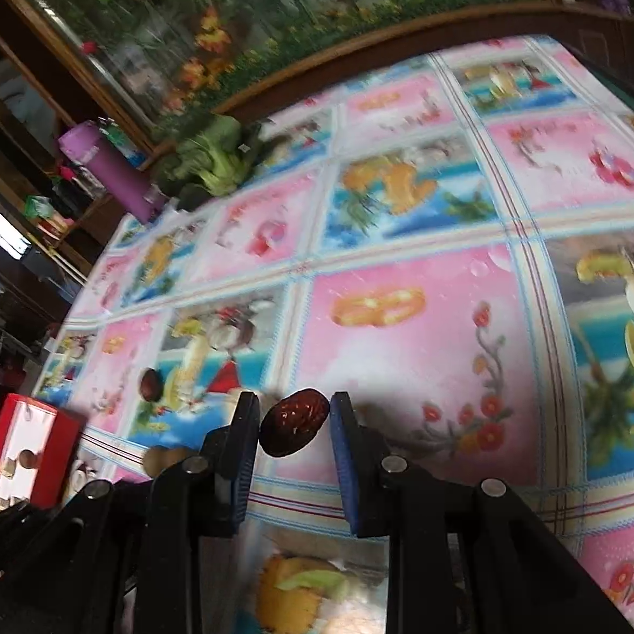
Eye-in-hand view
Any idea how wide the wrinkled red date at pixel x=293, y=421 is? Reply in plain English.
In reality, the wrinkled red date at pixel x=293, y=421 is 1.8 centimetres wide.

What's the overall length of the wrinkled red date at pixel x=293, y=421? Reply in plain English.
The physical length of the wrinkled red date at pixel x=293, y=421 comes to roughly 2.9 centimetres.

